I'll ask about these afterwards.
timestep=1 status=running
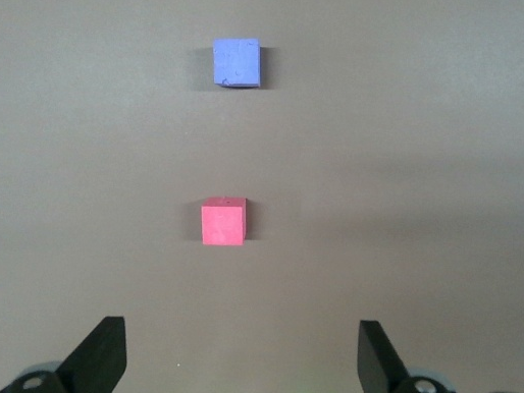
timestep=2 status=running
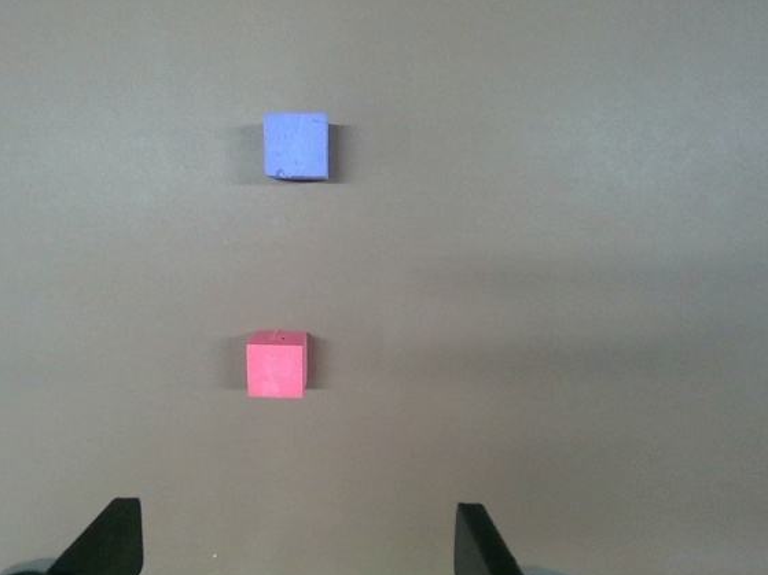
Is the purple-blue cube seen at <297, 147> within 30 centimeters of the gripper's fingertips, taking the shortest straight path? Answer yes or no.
no
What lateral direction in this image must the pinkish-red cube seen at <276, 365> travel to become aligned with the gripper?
right
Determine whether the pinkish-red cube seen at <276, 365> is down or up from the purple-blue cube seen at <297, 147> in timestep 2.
down
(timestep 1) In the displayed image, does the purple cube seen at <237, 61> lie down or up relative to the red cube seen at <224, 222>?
up
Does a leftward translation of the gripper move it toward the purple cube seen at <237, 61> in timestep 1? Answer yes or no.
yes
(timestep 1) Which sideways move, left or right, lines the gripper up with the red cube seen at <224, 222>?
left
